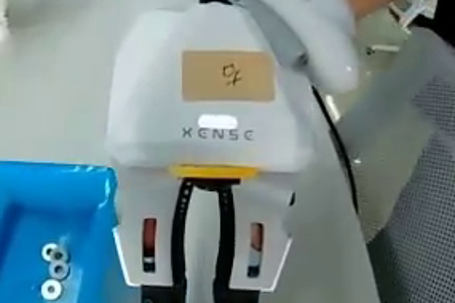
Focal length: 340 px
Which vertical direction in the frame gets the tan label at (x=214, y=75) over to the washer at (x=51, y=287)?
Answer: down
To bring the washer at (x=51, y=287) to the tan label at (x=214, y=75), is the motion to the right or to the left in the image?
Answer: right
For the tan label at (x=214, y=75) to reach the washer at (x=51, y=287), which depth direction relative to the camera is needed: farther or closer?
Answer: farther
